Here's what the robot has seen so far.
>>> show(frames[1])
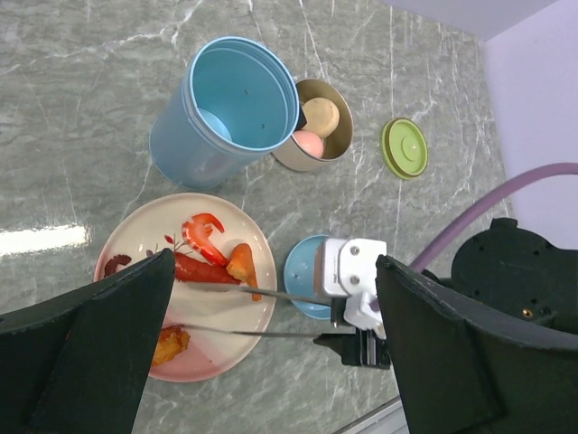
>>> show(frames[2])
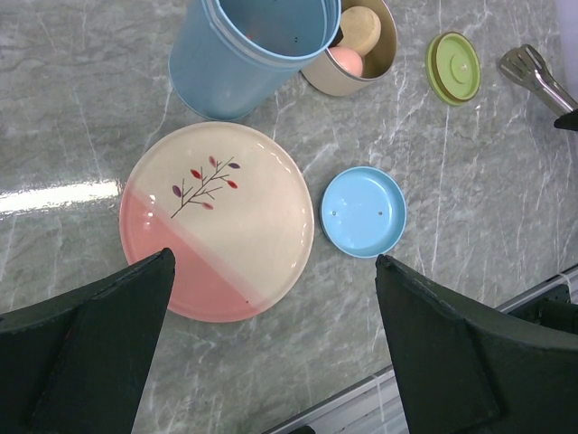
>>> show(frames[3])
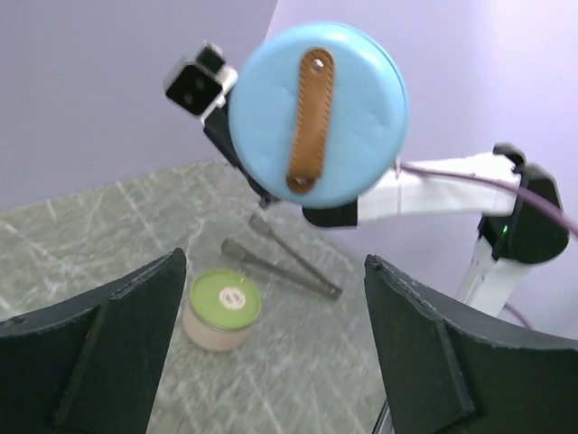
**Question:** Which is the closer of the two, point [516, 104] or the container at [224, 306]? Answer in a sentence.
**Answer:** For point [516, 104] versus the container at [224, 306], closer to the camera is the container at [224, 306].

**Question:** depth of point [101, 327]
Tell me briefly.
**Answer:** Along the camera's viewing axis, point [101, 327] is 3.3 inches out.

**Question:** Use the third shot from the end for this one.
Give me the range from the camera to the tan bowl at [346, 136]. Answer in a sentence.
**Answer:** From the lens, the tan bowl at [346, 136] is about 19.7 inches away.

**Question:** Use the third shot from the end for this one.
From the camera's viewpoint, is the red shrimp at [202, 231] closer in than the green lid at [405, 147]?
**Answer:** yes

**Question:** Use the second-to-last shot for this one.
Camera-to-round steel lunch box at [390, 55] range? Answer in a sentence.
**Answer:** Along the camera's viewing axis, the round steel lunch box at [390, 55] is 16.8 inches out.

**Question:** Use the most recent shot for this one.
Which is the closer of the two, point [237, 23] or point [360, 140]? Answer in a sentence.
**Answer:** Between point [237, 23] and point [360, 140], the one more in the foreground is point [360, 140].

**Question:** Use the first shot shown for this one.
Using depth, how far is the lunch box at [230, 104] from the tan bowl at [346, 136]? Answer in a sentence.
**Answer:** A string stretched from the lunch box at [230, 104] to the tan bowl at [346, 136] would measure 6.9 inches.

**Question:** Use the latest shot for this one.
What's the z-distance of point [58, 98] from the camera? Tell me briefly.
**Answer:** Point [58, 98] is at a depth of 22.9 inches.

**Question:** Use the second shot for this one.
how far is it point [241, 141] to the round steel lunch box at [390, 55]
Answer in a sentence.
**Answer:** As the crow flies, point [241, 141] to the round steel lunch box at [390, 55] is 8.4 inches.

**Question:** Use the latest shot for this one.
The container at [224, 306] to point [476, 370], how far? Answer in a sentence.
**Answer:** The direct distance between the container at [224, 306] and point [476, 370] works out to 20.2 inches.

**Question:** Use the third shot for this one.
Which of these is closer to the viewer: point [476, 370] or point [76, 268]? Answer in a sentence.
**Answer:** Measured from the camera, the closer of point [476, 370] and point [76, 268] is point [476, 370].

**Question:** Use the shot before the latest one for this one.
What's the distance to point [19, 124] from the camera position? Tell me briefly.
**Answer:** The range from the camera to point [19, 124] is 11.9 inches.

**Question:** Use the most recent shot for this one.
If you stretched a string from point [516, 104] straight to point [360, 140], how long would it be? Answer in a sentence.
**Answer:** The actual distance between point [516, 104] and point [360, 140] is close to 25.7 inches.

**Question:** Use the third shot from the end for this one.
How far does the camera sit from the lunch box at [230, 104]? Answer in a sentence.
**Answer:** The lunch box at [230, 104] is at a depth of 16.2 inches.

